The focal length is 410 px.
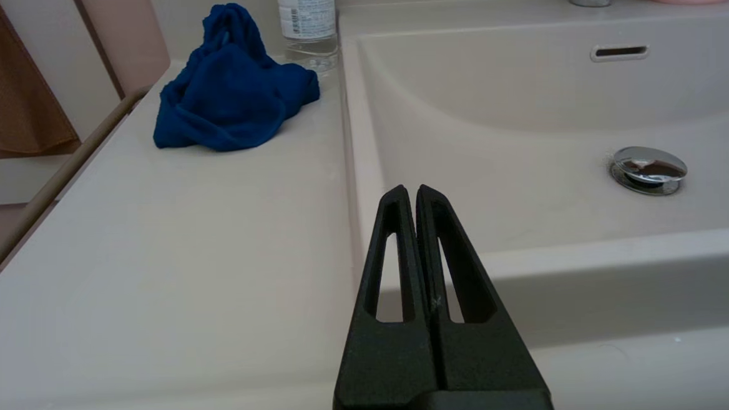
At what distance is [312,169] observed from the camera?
324 mm

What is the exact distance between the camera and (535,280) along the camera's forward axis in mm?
155

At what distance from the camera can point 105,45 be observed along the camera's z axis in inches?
20.88

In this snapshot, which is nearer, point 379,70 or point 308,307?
point 308,307

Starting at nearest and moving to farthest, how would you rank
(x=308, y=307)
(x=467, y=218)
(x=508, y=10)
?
(x=308, y=307)
(x=467, y=218)
(x=508, y=10)

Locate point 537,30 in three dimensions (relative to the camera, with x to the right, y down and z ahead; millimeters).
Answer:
(186, -187, 434)

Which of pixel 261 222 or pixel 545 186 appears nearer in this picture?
pixel 261 222

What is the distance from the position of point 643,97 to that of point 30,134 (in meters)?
0.767

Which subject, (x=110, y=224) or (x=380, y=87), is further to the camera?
(x=380, y=87)

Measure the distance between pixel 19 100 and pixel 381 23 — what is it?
1.500ft

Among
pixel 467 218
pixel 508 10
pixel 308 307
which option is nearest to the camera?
pixel 308 307

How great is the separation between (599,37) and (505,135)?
0.141 metres

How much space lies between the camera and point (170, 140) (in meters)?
0.351

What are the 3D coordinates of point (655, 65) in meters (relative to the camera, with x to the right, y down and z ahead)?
(0.328, -0.157, 0.451)

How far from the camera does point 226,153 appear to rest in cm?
35.0

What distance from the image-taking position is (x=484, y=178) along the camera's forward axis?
0.406 metres

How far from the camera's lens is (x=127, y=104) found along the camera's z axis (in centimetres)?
49.3

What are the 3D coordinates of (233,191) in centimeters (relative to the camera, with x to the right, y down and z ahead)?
(-9.7, -1.0, 30.8)

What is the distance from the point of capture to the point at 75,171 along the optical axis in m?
0.395

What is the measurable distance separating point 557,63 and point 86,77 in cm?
57.8

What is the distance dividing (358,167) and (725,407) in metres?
0.203

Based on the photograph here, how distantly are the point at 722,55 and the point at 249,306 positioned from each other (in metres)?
0.561

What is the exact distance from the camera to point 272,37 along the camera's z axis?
51.4cm
